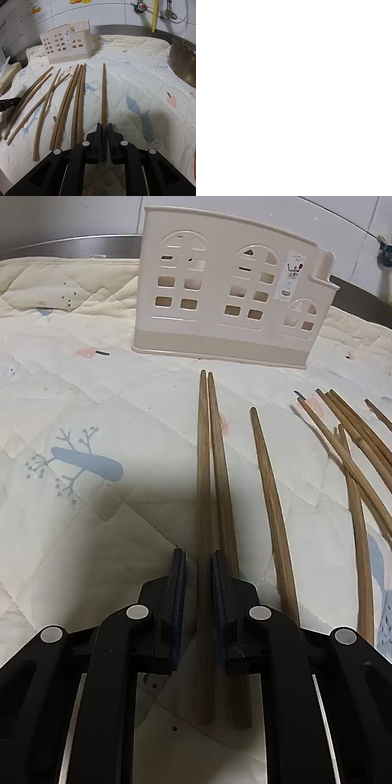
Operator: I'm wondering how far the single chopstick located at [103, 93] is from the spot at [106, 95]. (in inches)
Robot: 0.3 inches.
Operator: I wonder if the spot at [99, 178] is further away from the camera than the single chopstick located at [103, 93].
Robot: No.
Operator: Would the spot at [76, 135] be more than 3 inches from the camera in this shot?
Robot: Yes.
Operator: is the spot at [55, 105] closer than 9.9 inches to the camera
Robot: Yes.
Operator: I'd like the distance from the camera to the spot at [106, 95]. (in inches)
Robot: 6.6 inches.
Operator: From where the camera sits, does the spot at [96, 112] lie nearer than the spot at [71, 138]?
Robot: No.
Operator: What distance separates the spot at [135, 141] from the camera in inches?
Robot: 4.1 inches.
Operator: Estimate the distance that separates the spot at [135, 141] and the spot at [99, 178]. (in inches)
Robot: 2.6 inches.
